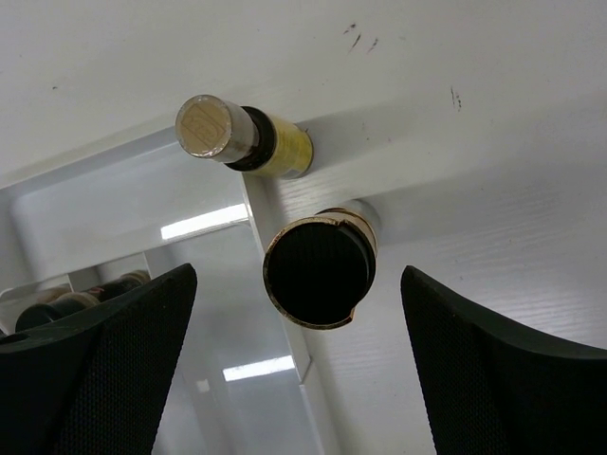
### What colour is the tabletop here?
White or light grey

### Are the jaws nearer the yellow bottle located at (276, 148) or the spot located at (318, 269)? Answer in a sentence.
Of the two candidates, the yellow bottle located at (276, 148) and the spot located at (318, 269), the one nearest the TCP is the spot located at (318, 269).

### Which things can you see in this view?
Small bottles, a dark round-topped item, a white tray, black gripper fingers

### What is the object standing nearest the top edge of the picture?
A small capped bottle

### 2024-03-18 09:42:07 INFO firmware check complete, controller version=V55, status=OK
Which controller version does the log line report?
V55

